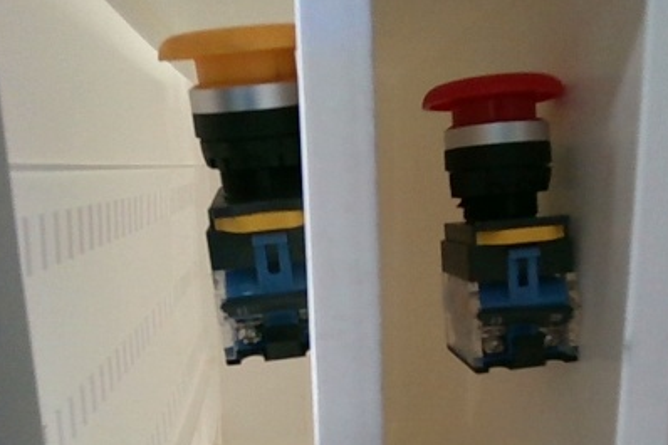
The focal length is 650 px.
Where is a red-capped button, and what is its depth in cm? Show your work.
Location: (492, 98)
Endpoints: (423, 106), (563, 91)
Size in the image = sqrt((563 - 423)^2 + (106 - 91)^2) = 141 px
Real size ≈ 3.7 cm
Depth = focal length * real size / size in the image = 650 * 3.7 / 141 = 17.1 cm
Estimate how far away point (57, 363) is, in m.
0.166
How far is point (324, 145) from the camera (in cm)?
10.3
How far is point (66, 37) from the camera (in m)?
0.165
